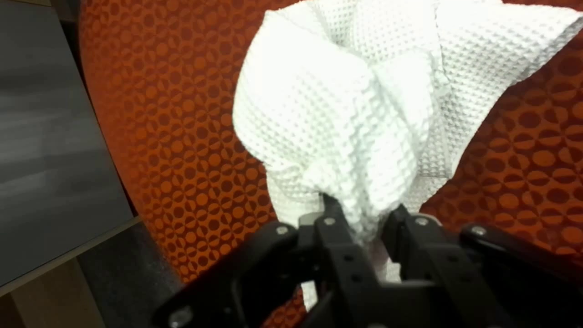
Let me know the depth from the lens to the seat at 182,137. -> 0.340 m
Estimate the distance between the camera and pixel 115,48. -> 0.340 m
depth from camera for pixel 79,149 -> 0.887 m
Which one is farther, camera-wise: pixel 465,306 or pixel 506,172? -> pixel 506,172
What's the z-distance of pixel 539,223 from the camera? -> 0.258 m
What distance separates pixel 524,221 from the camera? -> 0.262 m
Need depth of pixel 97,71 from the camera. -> 0.354 m
